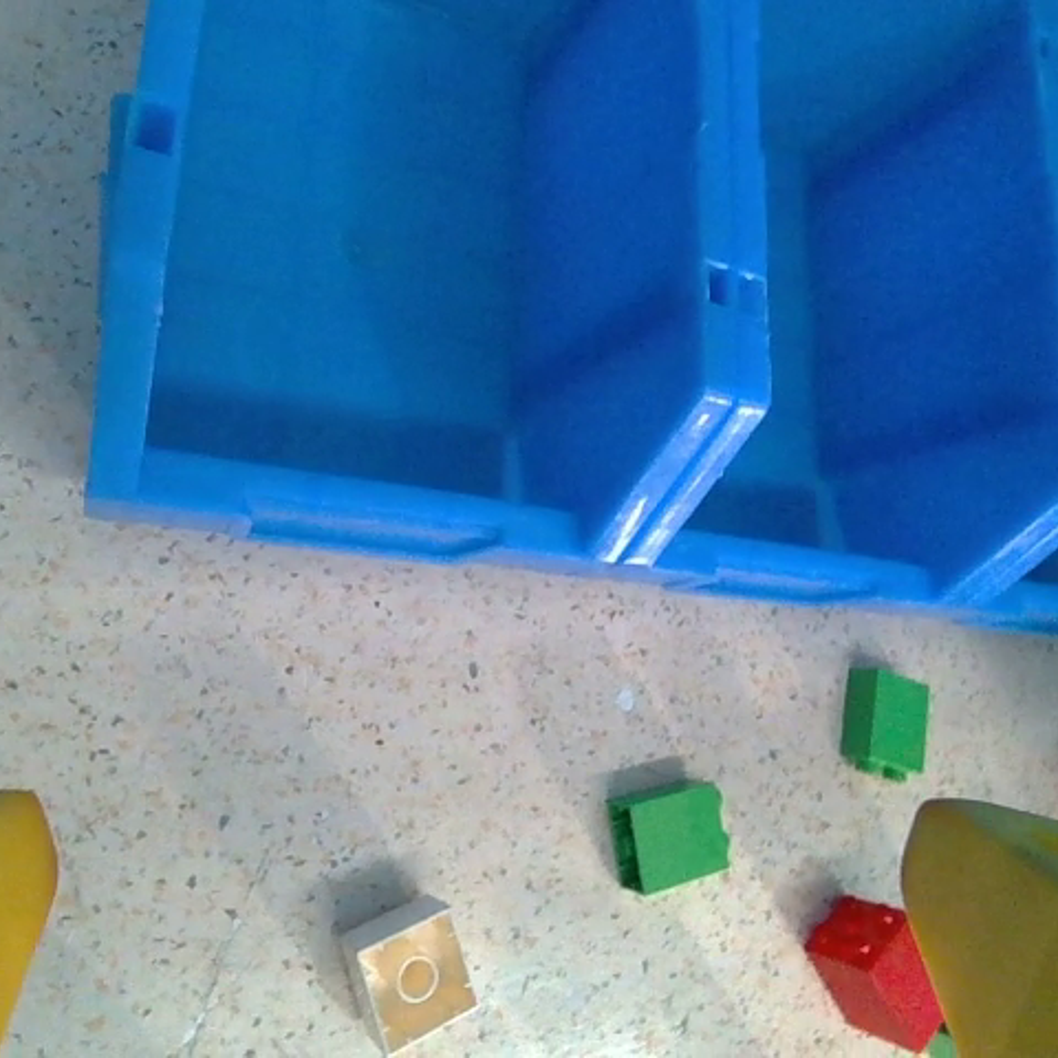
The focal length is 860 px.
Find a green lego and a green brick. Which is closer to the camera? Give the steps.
Green lego: at (671, 838), depth ≈ 30.3 cm
Green brick: at (887, 706), depth ≈ 35.5 cm
Comparison: 30.3 < 35.5
Closer: green lego
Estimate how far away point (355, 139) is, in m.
0.315
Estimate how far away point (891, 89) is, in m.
0.360
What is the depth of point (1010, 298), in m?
0.309
